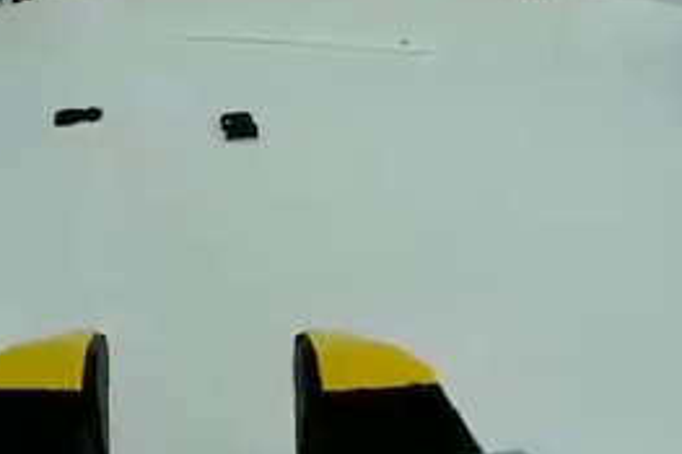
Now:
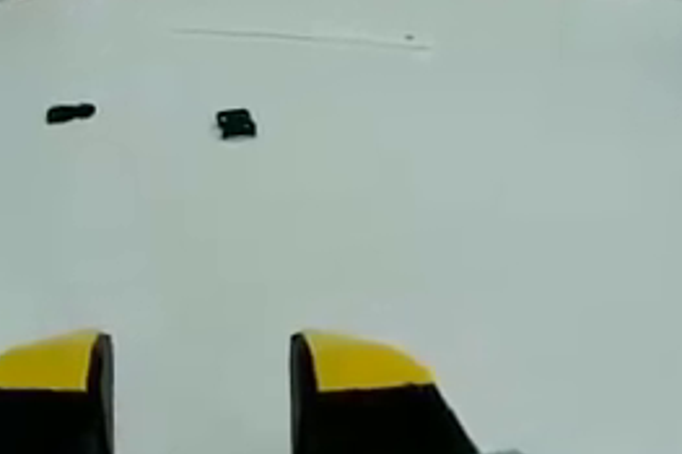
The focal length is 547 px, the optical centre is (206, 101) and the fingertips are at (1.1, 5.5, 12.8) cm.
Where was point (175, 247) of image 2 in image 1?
[180, 244]
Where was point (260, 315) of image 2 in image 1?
[260, 317]
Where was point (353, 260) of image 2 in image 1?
[352, 256]
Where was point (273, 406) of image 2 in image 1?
[275, 406]
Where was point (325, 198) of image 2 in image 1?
[324, 197]
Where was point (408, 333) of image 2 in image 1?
[410, 334]
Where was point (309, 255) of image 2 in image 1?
[310, 251]
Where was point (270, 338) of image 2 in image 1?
[271, 340]
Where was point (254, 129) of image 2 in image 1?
[257, 131]
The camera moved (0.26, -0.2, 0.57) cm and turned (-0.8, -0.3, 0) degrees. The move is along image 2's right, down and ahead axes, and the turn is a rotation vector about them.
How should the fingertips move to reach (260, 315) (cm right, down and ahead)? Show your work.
In image 1: (260, 317)
Lens distortion: small
With the camera's turn undone = (260, 317) rotated by (0.8, 0.3, 0) degrees = (263, 308)
Disparity in y = 308 - 315 = -7 px, too small to triangulate
Depth ~ 17.6 cm
Right of the camera ~ 1.8 cm
Down from the camera ~ 7.3 cm
From the fingertips = (right, down, depth) - fingertips = (1.8, 7.3, 17.6) - (1.1, 5.5, 12.8) = (0.7, 1.8, 4.8) cm
Between the fingers? no
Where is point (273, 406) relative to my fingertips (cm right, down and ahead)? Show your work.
In image 1: (275, 406)
Lens distortion: too large to triangulate
Depth ~ 13.8 cm
Right of the camera ~ 1.9 cm
Down from the camera ~ 8.7 cm
From the fingertips = (right, down, depth) - fingertips = (1.9, 8.7, 13.8) - (1.1, 5.5, 12.8) = (0.8, 3.2, 1.0) cm
Between the fingers? no
